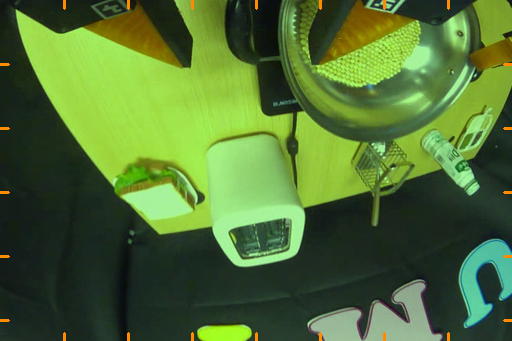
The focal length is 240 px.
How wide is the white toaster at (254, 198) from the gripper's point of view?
about 4.6 inches
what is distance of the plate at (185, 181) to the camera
about 16.6 inches
